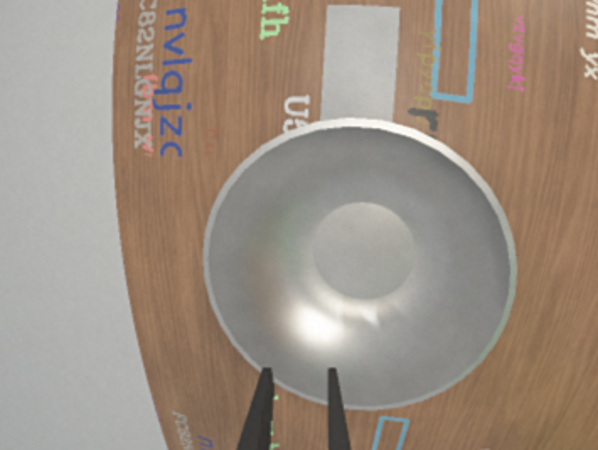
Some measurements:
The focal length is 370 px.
Q1. How far is pixel 78,81 from where the picture was taken? In mm, please. A rough figure will do. Reply in plain English.
A1. I'd say 1030 mm.

Q2. What's the distance to pixel 511,408 from the camera position? In mm, please. A rough figure will do. Reply in plain English.
A2. It's 199 mm away.

Q3. I want to know how far pixel 319,369 is from the bowl near 359,263. In mm, please. A rough figure will do. Reply in plain English.
A3. The distance is about 62 mm.

Q4. I'm trying to tell which is farther from the camera, pixel 319,369 or pixel 88,191. Reply in plain English.
A4. Pixel 88,191 is the farther one.

